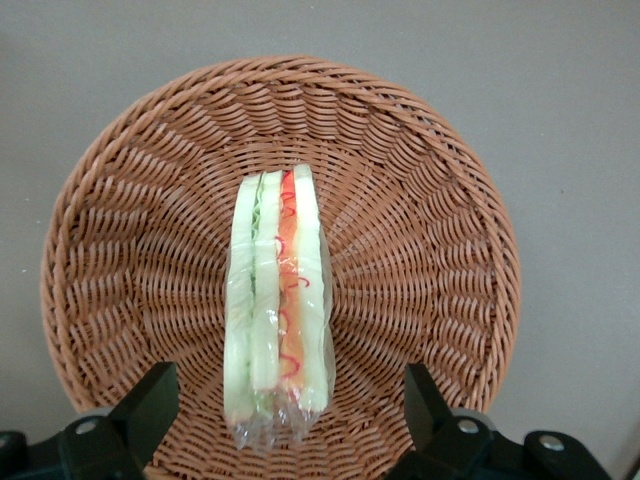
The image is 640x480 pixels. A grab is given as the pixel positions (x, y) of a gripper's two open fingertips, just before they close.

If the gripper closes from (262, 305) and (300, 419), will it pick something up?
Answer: No

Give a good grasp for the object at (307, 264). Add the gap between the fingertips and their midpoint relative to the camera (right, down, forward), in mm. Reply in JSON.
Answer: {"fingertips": [[207, 295], [353, 285]], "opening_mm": 73, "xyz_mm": [-21, 22, 193]}

